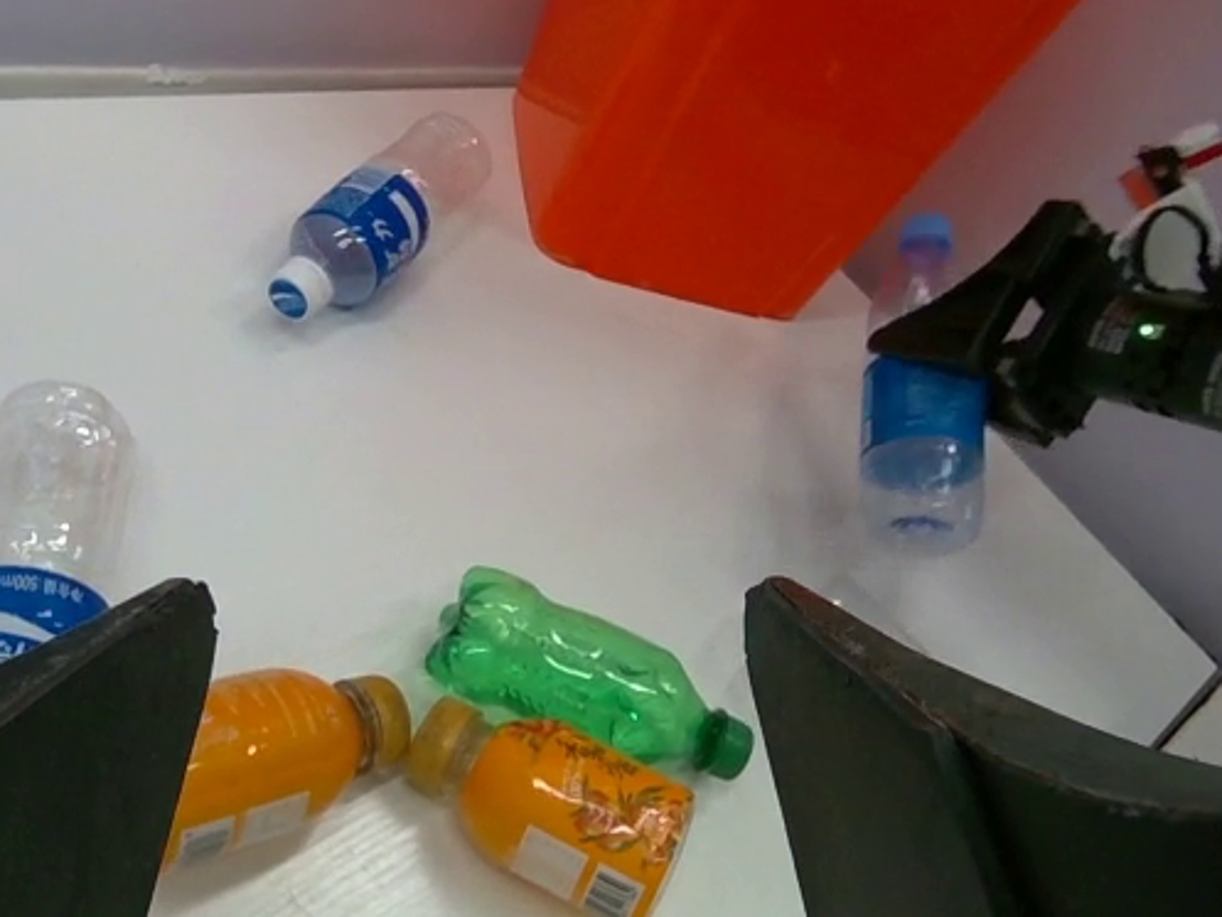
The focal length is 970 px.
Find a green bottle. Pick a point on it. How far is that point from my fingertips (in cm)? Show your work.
Where the fingertips would meet: at (478, 588), depth ~ 14.9 cm
Green bottle: at (517, 652), depth ~ 43.2 cm
Forward = object depth - fingertip depth = 43.2 - 14.9 = 28.3 cm
Right of the fingertips ~ 0.7 cm
Down from the fingertips ~ 6.0 cm
Distance = sqrt(forward**2 + right**2 + down**2) = sqrt(28.3**2 + 0.7**2 + 6.0**2) = 28.9 cm
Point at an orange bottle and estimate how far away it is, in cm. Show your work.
Location: (571, 814)
Opposite edges: (416, 739), (671, 866)
Span in pixels = sqrt((671 - 416)**2 + (866 - 739)**2) = 285 px
Physical span ~ 11.4 cm
Distance from the camera = focal length * physical span / span in pixels = 970 * 11.4 / 285 = 38.8 cm
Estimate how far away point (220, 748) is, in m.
0.331
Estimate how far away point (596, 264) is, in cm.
69.6
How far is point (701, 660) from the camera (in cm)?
52.7
